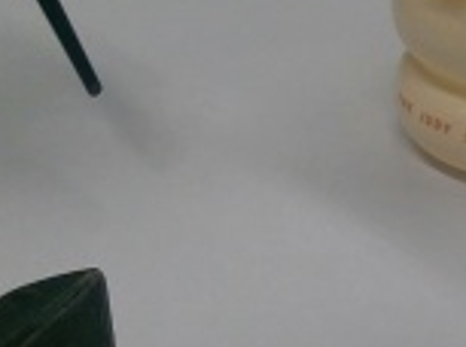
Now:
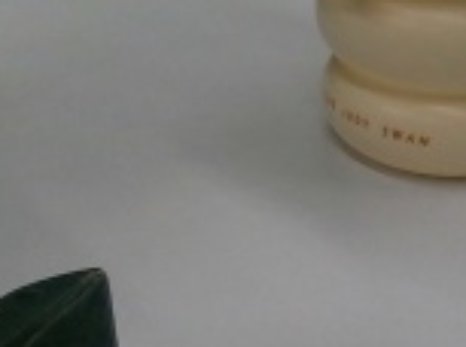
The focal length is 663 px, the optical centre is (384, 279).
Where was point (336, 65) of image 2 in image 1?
[414, 65]
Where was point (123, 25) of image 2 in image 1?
[176, 19]
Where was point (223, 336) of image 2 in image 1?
out of view
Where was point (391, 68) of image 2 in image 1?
out of view
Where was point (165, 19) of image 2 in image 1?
[218, 13]
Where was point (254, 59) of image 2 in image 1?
[312, 55]
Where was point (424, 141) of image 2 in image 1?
out of view
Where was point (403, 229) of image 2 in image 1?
out of view
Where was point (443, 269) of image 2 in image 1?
out of view
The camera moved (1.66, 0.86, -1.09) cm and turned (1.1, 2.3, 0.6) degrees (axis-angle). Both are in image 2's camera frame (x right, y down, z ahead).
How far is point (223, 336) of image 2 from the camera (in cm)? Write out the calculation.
In image 1: out of view, so can't triangulate
Estimated depth ≈ 18.5 cm
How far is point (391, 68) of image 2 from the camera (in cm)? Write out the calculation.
In image 1: out of view, so can't triangulate
Estimated depth ≈ 21.4 cm
